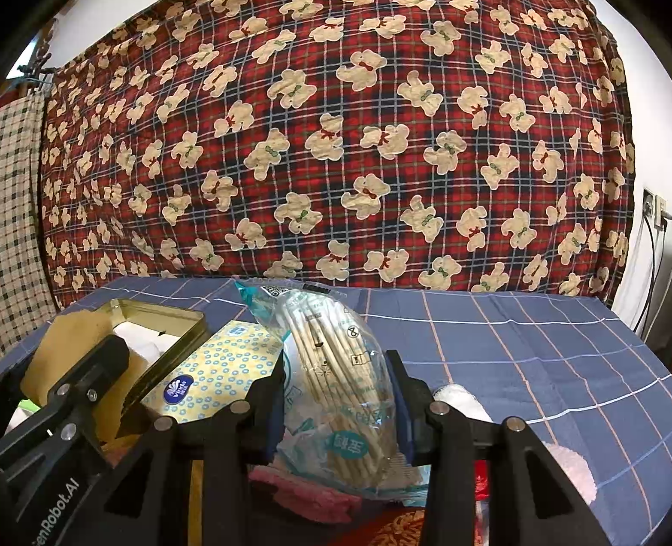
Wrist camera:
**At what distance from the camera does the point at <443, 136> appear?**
34.1 centimeters

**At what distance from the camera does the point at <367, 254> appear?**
43.6 centimeters

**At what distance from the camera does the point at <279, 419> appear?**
7.7 centimeters

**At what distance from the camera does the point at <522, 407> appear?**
17.7 centimeters

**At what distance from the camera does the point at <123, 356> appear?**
9.0 centimeters

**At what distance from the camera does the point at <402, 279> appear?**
44.6 centimeters

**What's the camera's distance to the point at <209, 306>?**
37.3 centimeters

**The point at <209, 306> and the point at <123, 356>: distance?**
29.9 centimeters

